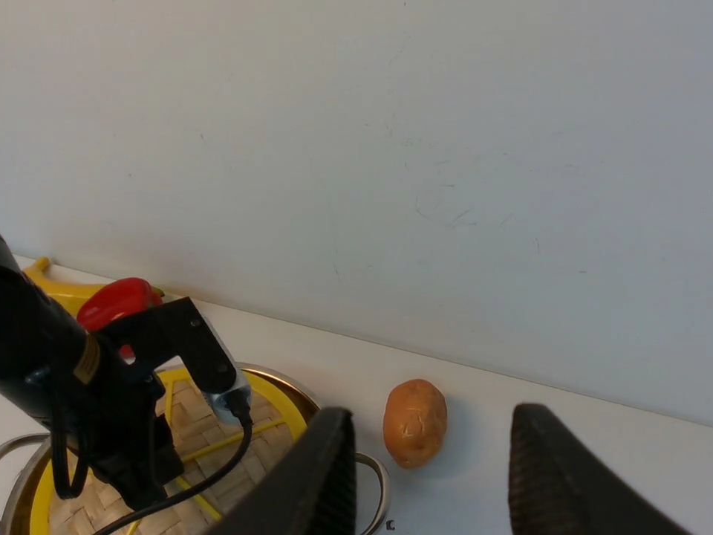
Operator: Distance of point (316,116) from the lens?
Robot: roughly 0.609 metres
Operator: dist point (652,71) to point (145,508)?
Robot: roughly 0.462 metres
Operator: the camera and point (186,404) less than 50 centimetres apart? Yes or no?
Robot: no
